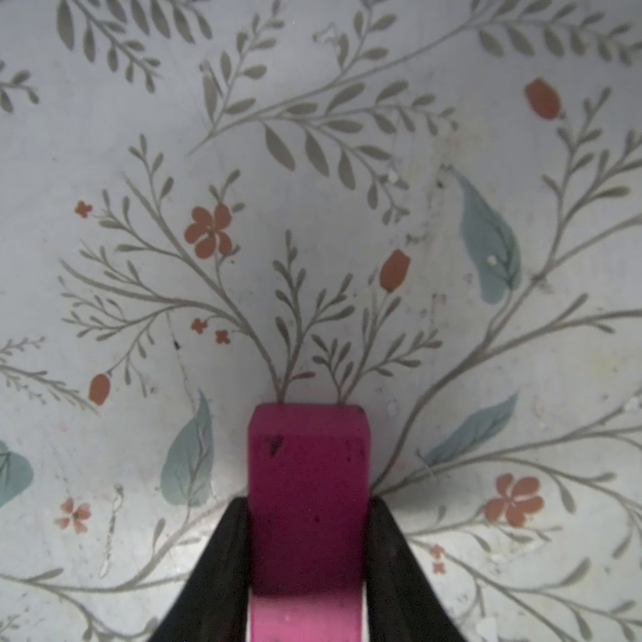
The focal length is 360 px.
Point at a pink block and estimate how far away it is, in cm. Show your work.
Pixel: (308, 442)
Edge pixels: (250, 522), (365, 523)
Apparent size = √((365 − 250)² + (523 − 522)²) = 115 px
Real size ≈ 2.7 cm
Distance from the camera = focal length × real size ÷ apparent size = 360 × 2.7 ÷ 115 = 8.5 cm
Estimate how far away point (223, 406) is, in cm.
9.9
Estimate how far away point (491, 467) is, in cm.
9.9
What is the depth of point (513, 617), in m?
0.105
